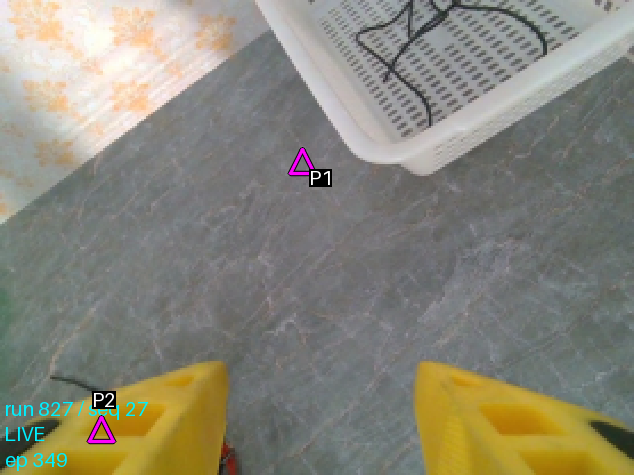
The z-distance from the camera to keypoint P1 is 40 centimeters.
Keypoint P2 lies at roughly 7 centimeters from the camera.
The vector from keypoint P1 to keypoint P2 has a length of 36 centimeters.
